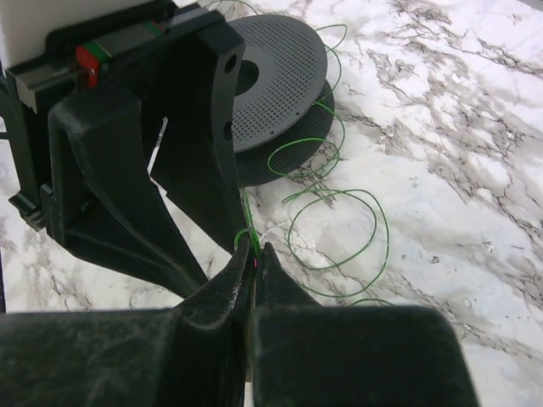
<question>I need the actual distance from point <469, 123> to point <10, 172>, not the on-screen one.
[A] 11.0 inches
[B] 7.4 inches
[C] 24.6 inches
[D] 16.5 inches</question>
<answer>[C]</answer>
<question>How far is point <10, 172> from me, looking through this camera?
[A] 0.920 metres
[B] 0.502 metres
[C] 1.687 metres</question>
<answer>[B]</answer>
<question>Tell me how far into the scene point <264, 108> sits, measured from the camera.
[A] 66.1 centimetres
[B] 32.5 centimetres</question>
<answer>[B]</answer>
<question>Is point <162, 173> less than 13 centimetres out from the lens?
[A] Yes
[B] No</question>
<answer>[B]</answer>
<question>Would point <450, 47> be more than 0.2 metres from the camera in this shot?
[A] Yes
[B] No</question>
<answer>[A]</answer>
